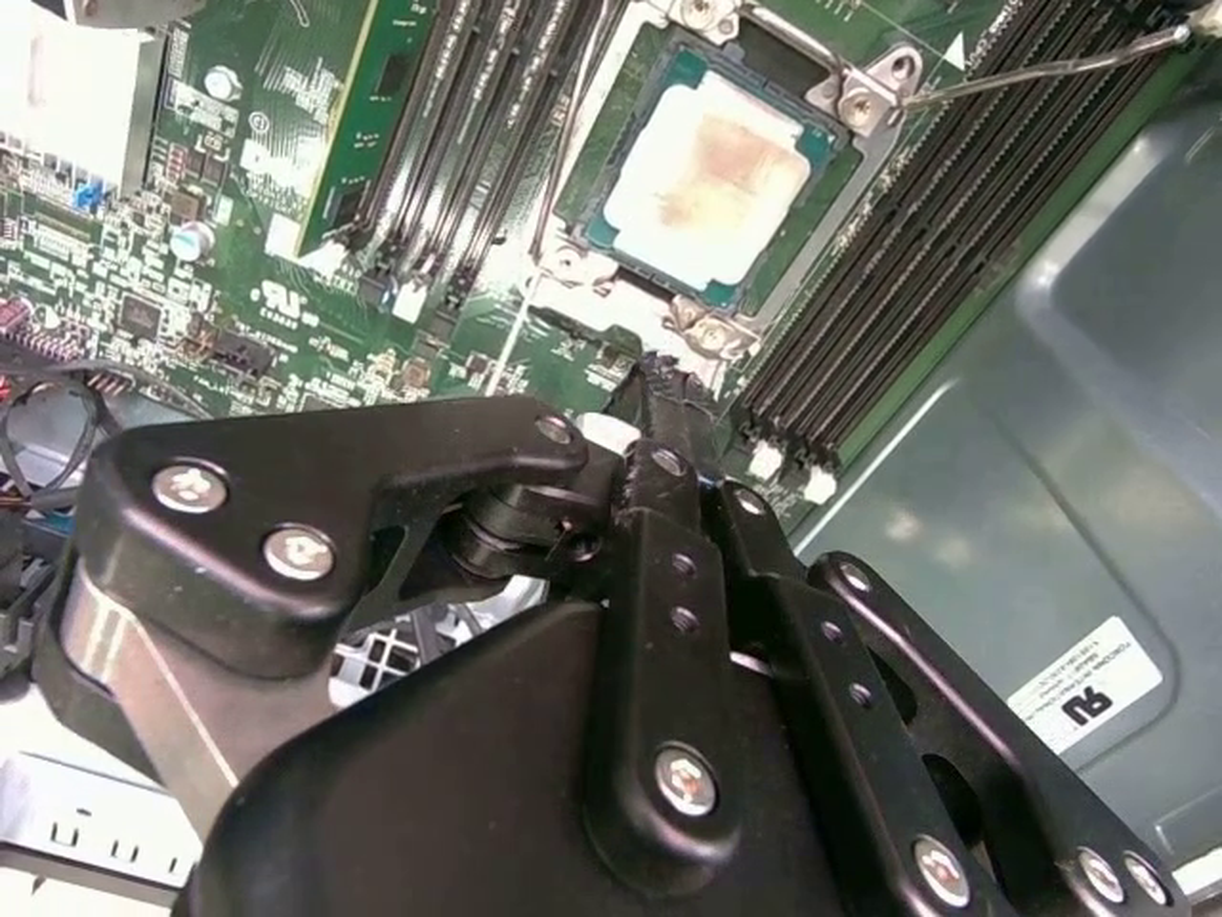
Would a person facing the camera see the thin lever to the left of the chip at column 716, row 161?
yes

To get the thin lever out of the picture by the longest sideways route, do I slide it right or left?
left

